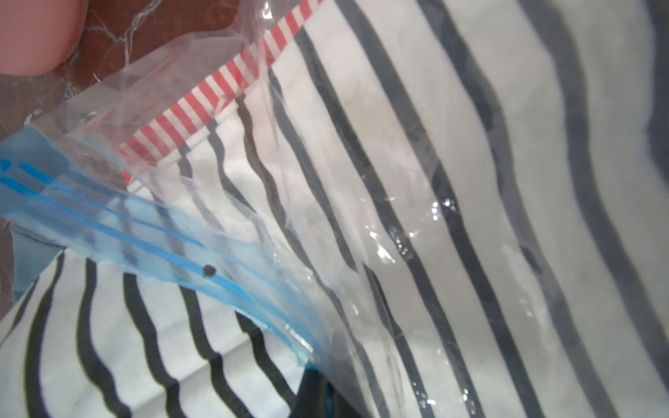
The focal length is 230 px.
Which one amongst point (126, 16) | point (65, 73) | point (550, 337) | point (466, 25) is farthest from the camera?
point (65, 73)

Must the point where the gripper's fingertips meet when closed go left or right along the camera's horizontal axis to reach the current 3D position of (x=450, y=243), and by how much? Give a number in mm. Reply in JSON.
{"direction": "right", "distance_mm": 54}

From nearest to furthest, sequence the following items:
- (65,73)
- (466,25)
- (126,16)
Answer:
(466,25)
(126,16)
(65,73)

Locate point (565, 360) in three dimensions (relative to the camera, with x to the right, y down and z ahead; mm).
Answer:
(99, 58, 97)

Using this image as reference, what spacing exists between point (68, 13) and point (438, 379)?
13.99 inches

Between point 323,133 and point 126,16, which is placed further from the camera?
point 126,16

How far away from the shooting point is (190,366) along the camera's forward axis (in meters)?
0.12

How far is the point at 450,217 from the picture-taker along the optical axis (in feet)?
0.33

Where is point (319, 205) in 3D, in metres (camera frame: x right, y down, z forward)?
(-0.004, -0.002, 0.112)

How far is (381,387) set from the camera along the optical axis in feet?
0.34

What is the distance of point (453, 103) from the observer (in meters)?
0.08

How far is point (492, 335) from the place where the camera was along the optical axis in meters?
0.11

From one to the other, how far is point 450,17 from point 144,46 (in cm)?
21.6

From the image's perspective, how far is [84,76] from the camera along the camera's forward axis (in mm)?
213

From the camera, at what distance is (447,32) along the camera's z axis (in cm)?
8.1

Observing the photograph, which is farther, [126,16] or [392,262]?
[126,16]

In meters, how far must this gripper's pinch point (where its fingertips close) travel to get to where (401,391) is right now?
0.05

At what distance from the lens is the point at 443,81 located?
0.08 metres

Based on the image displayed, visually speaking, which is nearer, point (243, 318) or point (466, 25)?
point (466, 25)

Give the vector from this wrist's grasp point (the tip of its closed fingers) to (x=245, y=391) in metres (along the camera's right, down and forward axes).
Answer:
(-0.041, 0.032, 0.020)

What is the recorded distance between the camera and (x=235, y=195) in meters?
0.12

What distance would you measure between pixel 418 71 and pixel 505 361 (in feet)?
0.40

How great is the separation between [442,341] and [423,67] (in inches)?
4.39

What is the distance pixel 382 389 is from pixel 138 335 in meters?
0.12

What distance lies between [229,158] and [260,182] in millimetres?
21

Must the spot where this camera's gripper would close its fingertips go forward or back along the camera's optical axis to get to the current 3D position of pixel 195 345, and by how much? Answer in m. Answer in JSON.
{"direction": "forward", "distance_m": 0.021}

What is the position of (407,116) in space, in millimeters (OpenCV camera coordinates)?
(31, -34, 90)
